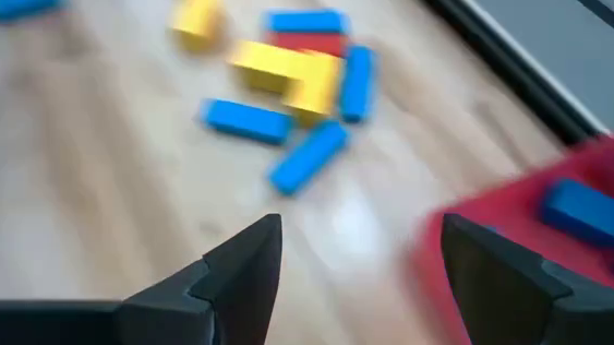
- Distance of pixel (473,138) from the lens? Reply in plain English.
- 12.1 inches or so.
- Distance of pixel (432,85) from the lens? Reply in plain English.
- 13.0 inches or so.
- Distance of pixel (293,140) from the lens? Reply in plain English.
- 12.5 inches or so.
